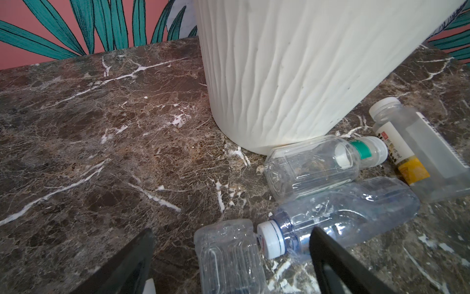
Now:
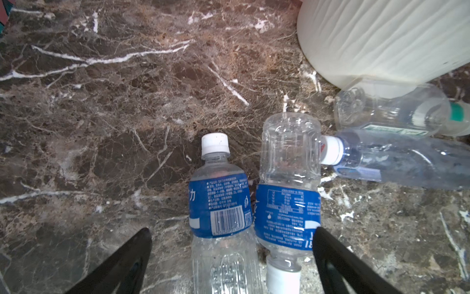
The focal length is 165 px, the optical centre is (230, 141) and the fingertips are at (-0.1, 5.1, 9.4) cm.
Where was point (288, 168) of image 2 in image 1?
out of view
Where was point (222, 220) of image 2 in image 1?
out of view
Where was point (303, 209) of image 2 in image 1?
out of view
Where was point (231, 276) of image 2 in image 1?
out of view
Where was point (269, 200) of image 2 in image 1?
out of view
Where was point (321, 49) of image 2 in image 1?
[233, 131]
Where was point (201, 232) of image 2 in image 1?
out of view
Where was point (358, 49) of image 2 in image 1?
[260, 129]
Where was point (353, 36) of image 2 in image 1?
[250, 122]
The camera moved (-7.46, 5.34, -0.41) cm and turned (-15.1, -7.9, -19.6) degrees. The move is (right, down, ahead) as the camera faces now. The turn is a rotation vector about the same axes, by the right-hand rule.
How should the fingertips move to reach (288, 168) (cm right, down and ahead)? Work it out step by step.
In image 1: out of view, so can't triangulate
Depth ≈ 15.6 cm
Right of the camera ≈ 5.5 cm
Down from the camera ≈ 2.4 cm
Offset = (right, down, depth) - fingertips = (5.5, 2.4, 15.6) - (-0.1, 5.1, 9.4) = (5.6, -2.7, 6.2) cm
Between the fingers? no
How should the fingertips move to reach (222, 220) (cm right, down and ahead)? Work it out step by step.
In image 1: out of view, so can't triangulate
Depth ≈ 14.0 cm
Right of the camera ≈ -0.7 cm
Down from the camera ≈ 6.3 cm
Offset = (right, down, depth) - fingertips = (-0.7, 6.3, 14.0) - (-0.1, 5.1, 9.4) = (-0.6, 1.2, 4.6) cm
Between the fingers? no
